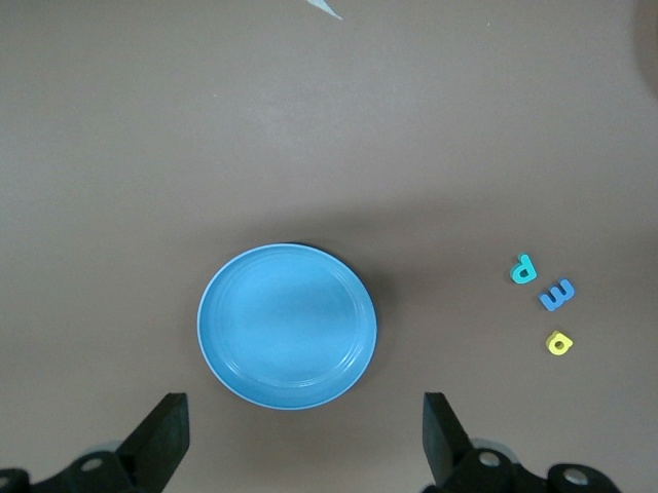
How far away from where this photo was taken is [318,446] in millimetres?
499

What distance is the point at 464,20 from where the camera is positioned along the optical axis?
390 mm

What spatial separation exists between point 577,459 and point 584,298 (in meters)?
0.221

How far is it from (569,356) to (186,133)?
50.6 cm

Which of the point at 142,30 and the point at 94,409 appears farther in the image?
the point at 94,409

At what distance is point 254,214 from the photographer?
0.433 metres

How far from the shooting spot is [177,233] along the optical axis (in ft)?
1.436

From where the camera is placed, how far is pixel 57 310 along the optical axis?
458 millimetres

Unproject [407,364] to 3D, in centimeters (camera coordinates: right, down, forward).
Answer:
(9.0, 13.5, 47.3)

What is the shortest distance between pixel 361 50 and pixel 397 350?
330 mm

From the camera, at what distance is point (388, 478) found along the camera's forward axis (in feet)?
1.677

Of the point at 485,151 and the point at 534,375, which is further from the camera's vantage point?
the point at 534,375

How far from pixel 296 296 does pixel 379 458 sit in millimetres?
242

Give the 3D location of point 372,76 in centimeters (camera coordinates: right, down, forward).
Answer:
(4.1, -17.7, 40.2)

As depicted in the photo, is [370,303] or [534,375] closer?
[370,303]

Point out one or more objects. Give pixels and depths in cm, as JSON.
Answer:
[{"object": "blue plate", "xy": [288, 327], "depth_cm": 45.6}]

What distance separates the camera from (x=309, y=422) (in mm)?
491

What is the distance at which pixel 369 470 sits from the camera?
508mm
